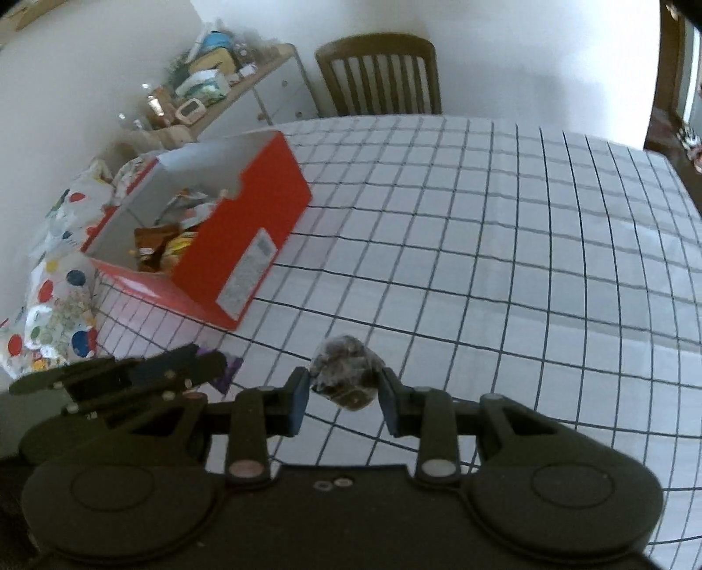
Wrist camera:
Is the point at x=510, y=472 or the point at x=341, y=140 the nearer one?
point at x=510, y=472
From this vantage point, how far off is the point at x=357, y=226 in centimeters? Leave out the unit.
36
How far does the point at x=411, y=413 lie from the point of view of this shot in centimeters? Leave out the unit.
9
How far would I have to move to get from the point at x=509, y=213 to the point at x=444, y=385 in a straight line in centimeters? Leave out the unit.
20
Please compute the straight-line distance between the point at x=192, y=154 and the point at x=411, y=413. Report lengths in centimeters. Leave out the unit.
47
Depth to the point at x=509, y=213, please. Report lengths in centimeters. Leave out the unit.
31
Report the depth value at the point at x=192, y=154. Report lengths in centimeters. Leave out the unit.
41
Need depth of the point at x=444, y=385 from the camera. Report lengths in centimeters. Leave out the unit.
24
